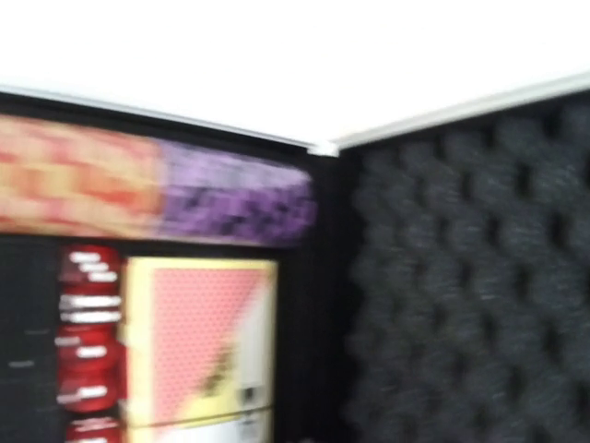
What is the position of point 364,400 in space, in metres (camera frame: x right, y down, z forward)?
(0.034, 0.083, 0.210)

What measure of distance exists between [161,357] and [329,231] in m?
0.092

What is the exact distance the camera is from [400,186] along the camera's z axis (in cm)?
19.4

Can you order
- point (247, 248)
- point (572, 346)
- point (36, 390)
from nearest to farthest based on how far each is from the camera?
point (572, 346)
point (36, 390)
point (247, 248)

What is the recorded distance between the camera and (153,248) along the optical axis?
0.591 feet

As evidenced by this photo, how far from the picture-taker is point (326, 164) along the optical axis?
21.6cm

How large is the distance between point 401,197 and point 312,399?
0.102m

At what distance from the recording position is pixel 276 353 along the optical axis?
21.4cm

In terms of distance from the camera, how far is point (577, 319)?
11.7 centimetres

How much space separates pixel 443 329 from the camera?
17.0cm

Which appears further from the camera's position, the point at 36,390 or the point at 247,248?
the point at 247,248

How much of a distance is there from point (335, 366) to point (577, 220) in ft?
0.433

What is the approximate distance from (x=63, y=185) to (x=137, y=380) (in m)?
0.083

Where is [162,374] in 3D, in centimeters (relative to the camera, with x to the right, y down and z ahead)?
(-5.1, 6.1, 18.0)

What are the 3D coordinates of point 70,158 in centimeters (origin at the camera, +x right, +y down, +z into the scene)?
(-7.0, -2.0, 14.1)

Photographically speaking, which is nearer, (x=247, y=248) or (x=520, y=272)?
(x=520, y=272)

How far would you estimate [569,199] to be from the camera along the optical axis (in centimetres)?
12.3

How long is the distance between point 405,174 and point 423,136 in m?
0.018

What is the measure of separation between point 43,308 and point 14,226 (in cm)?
4.1

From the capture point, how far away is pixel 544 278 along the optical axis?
0.129 metres

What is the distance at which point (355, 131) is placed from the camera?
0.680 ft

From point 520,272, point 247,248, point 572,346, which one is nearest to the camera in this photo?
point 572,346

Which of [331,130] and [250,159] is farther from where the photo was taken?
[331,130]
